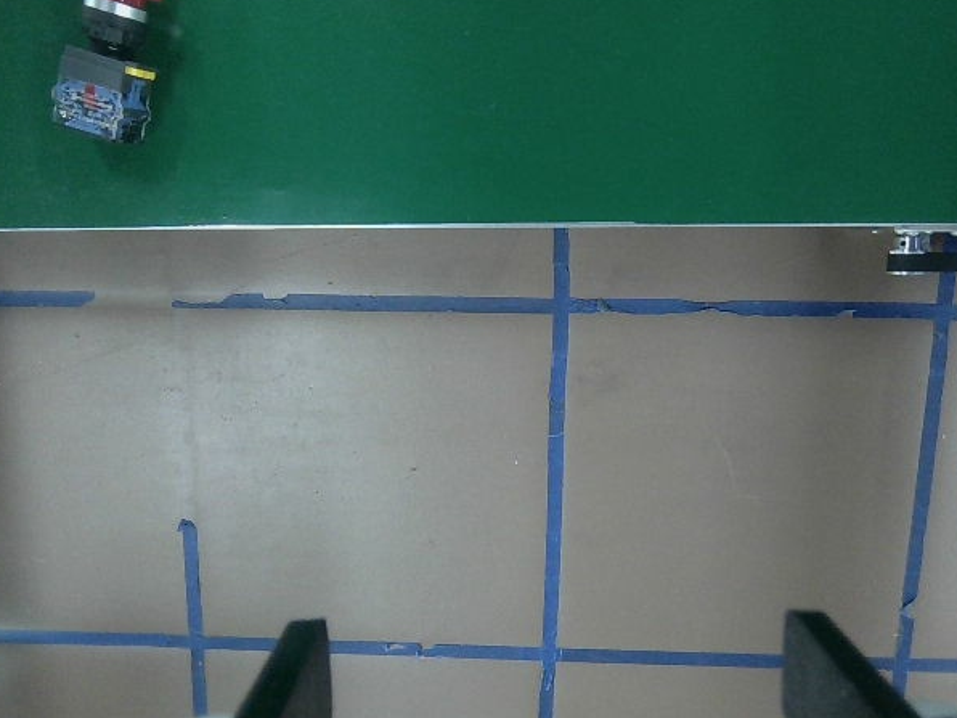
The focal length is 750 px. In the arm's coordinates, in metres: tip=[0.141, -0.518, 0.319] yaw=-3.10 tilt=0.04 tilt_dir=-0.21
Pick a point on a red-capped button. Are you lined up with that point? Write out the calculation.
Red-capped button: pixel (109, 65)
Spot straight below the gripper: (536, 399)
Offset right in the image ≈ -0.208 m
Offset up in the image ≈ 0.188 m
Image right, in the arm's axes = (cos(yaw), sin(yaw)) = (cos(-3.10), sin(-3.10)) = (-0.999, -0.042)
Image up, in the arm's axes = (-sin(yaw), cos(yaw)) = (0.042, -0.999)
Move = offset right × image right + offset up × image up = -0.208 × (-0.999, -0.042) + 0.188 × (0.042, -0.999) = (0.216, -0.179) m
New position = tip + move = (0.141, -0.518) + (0.216, -0.179) = (0.357, -0.697) m
Distance to move = √(0.216² + (-0.179)²) = 0.281 m
Lined up (within 0.02 m)? 0.281 ≥ 0.02, so no
